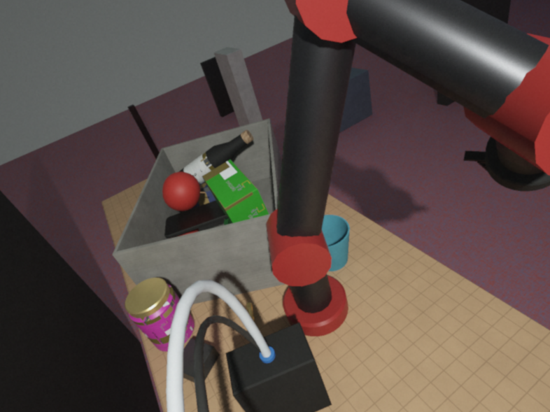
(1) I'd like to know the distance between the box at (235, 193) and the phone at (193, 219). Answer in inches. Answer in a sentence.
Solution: My estimate is 5.8 in.
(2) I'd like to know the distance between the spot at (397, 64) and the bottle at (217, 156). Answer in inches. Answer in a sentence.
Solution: My estimate is 23.0 in.
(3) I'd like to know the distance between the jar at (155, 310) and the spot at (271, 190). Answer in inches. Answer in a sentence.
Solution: My estimate is 18.2 in.
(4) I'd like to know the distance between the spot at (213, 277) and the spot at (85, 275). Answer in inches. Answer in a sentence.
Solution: My estimate is 65.6 in.
